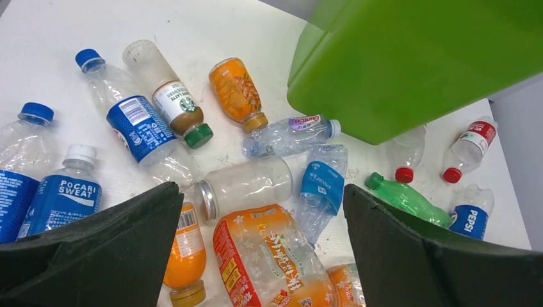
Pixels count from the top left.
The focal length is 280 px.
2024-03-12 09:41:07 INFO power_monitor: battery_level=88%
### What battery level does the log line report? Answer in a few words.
88%

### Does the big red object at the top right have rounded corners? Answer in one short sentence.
The big object at the top right is green, not red, and the corner in view is rounded.

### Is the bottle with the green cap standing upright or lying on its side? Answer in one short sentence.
It is lying on its side.

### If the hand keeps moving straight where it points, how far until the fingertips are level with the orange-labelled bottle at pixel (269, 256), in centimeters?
about 2.9 centimetres

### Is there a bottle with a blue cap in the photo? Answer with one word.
Yes

